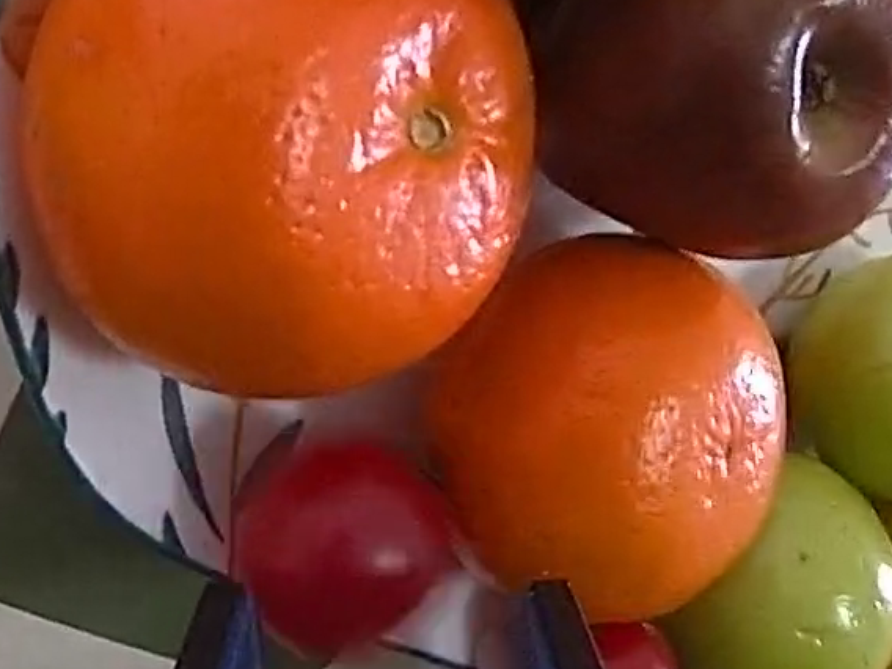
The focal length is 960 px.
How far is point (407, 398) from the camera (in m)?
0.149
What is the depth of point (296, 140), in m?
0.089
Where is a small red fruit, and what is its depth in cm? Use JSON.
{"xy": [343, 547], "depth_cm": 12.5}
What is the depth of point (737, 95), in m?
0.110
